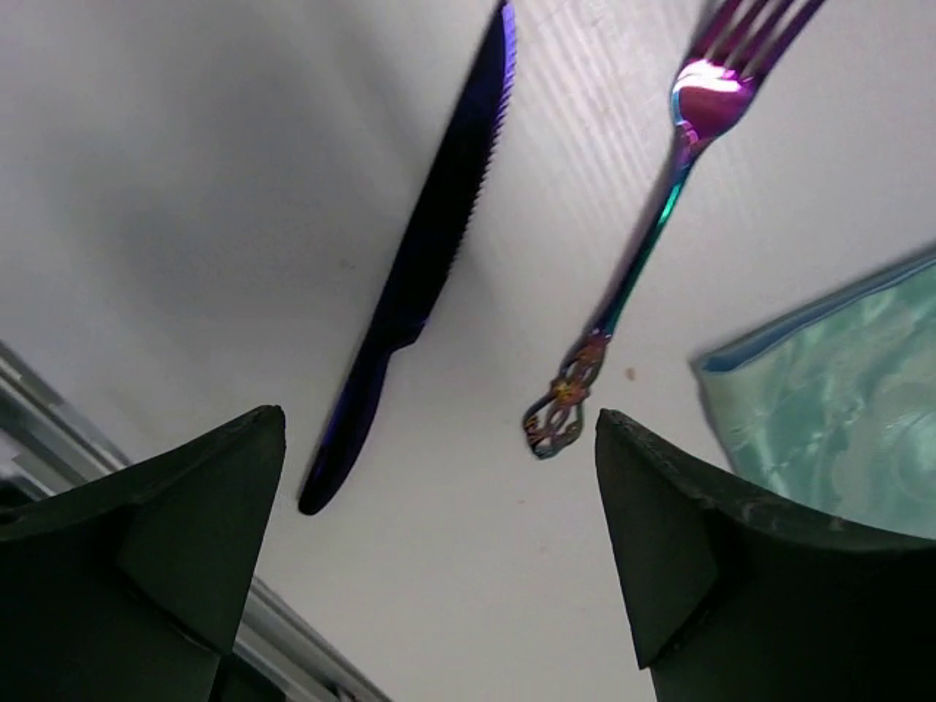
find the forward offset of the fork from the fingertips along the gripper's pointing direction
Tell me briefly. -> The fork: 4.0 inches.
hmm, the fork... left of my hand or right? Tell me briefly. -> Right, as far as I can tell.
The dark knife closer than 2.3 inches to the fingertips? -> no
